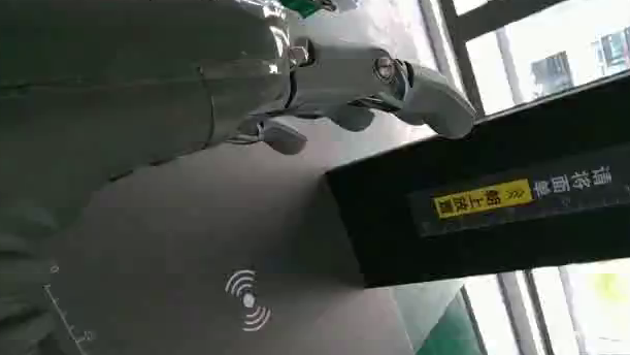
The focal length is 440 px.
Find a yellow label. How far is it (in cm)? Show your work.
Location: (505, 194)
Edge pixels: (436, 208), (530, 190)
Size in the image = √((530 - 436)² + (208 - 190)²) = 96 px
True size ≈ 8.9 cm
Depth = focal length × true size / size in the image = 440 × 8.9 / 96 = 40.8 cm
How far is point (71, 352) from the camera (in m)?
0.26
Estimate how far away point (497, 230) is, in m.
0.41
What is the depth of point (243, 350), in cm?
36.2
